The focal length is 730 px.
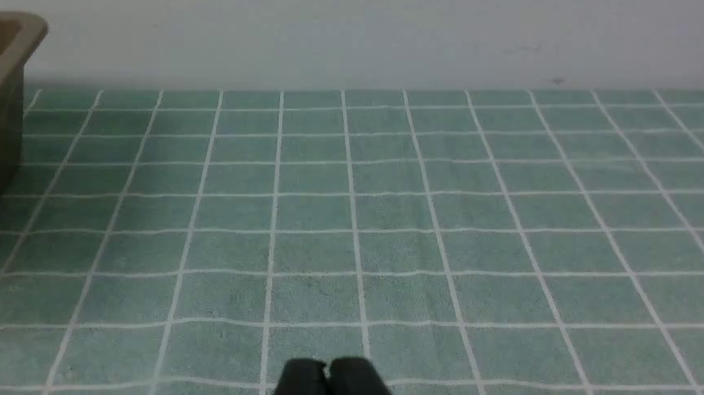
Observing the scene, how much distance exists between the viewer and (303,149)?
20.06 inches

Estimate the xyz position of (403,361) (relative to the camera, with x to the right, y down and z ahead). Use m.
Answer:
(0.024, 0.076, 0.342)

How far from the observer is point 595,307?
385 millimetres

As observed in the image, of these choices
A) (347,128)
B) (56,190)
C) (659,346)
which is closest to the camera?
(659,346)

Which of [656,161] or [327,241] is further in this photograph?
[656,161]

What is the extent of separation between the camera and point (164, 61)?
57.9cm

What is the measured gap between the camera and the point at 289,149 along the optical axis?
1.670 ft

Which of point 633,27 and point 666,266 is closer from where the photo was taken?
point 666,266

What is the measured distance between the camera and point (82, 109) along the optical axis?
548 mm

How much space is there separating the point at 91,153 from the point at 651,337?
14.23 inches

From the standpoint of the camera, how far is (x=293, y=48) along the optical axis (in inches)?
22.82

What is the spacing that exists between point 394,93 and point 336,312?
266 millimetres

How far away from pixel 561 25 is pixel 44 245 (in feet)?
1.351

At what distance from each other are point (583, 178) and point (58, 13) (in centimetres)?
39.9

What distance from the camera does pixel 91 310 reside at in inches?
14.16

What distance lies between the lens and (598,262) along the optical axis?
0.417 meters

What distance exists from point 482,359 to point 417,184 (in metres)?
0.155

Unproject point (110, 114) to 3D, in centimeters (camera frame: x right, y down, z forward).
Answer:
(-18.2, -6.3, 54.3)

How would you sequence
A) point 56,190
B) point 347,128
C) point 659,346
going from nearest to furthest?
1. point 659,346
2. point 56,190
3. point 347,128

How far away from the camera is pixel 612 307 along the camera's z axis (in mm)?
386

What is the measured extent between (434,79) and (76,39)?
11.25 inches

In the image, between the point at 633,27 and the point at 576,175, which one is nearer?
the point at 576,175

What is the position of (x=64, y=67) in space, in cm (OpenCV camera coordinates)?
(-23.1, -10.5, 57.6)
